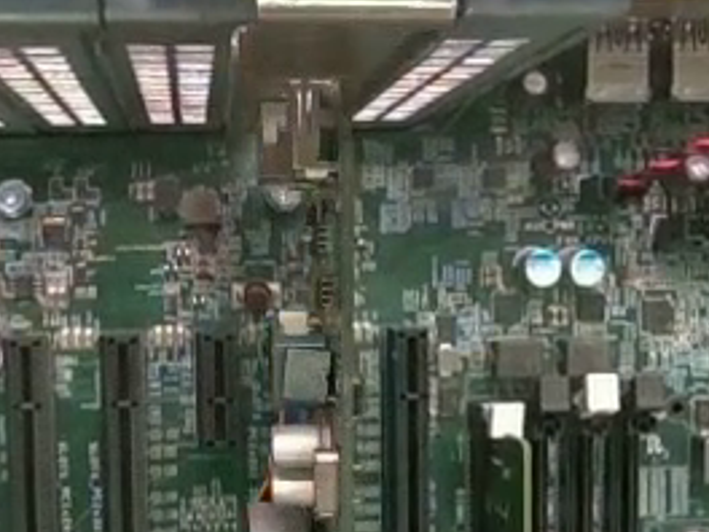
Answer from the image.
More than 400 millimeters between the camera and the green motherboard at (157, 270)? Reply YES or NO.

NO.

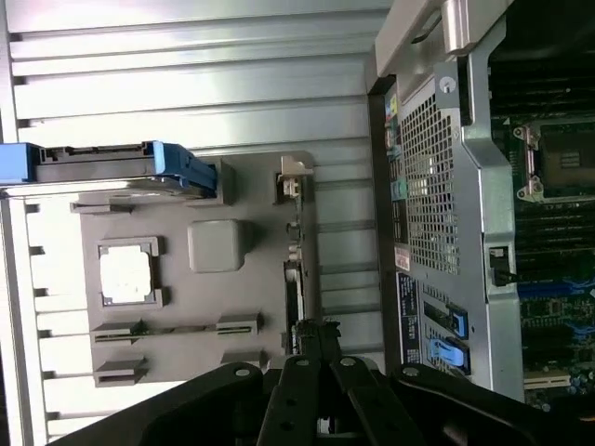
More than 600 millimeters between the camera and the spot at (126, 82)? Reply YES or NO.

NO.

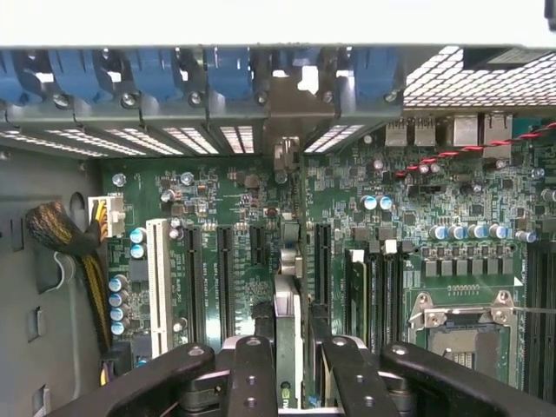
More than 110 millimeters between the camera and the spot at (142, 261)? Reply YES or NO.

YES.

